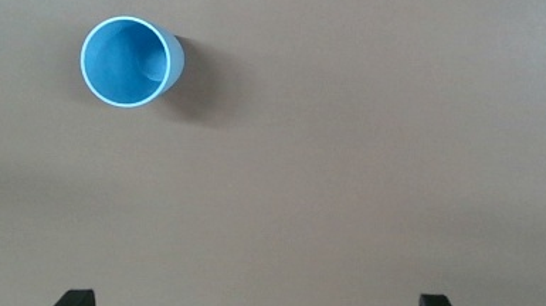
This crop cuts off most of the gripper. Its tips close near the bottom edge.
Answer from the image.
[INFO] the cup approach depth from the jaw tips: 42 cm.
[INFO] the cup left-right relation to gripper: Left.
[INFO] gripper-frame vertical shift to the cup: Up 6 cm.
